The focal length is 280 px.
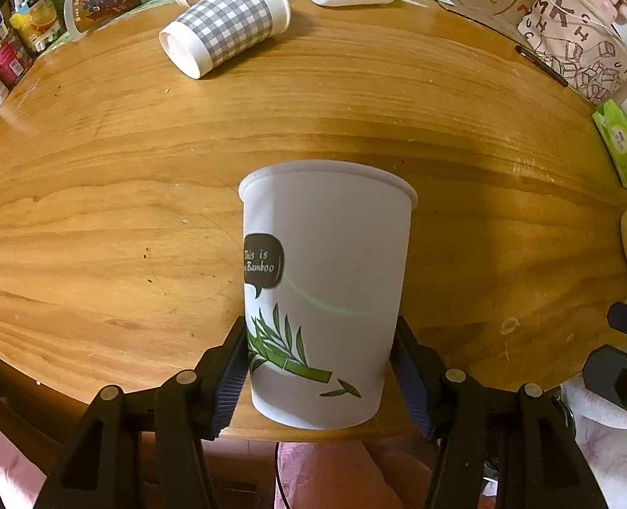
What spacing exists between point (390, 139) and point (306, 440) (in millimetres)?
188

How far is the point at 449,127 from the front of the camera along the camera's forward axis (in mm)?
178

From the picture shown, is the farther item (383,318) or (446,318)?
(446,318)

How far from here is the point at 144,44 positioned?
0.614 ft

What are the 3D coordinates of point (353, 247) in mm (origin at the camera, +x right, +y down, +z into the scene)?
(11, -2, 79)

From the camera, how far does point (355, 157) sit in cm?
16.3

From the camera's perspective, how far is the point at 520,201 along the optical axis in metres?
0.168

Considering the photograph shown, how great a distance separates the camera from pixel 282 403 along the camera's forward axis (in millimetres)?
84

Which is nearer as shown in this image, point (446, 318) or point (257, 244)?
point (257, 244)

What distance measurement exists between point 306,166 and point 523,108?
0.288 meters

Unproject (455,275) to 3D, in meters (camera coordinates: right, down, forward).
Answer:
(0.084, 0.013, 0.150)

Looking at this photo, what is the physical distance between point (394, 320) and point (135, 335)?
13.5 centimetres

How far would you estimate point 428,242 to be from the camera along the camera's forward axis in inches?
6.03

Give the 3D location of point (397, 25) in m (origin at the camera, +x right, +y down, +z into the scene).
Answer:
(0.090, -0.247, 0.214)

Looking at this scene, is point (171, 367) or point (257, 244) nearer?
point (257, 244)

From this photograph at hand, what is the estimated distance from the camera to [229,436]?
0.394 ft

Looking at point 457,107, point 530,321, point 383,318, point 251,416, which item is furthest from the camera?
point 457,107

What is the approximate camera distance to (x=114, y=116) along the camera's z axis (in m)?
0.161

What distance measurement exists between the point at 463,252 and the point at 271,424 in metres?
0.149

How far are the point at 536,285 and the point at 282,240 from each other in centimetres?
18.7

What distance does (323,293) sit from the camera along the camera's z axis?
0.261 ft

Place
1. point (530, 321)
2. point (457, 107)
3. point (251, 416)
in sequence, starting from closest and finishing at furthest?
point (251, 416), point (530, 321), point (457, 107)

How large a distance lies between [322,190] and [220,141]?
116 millimetres
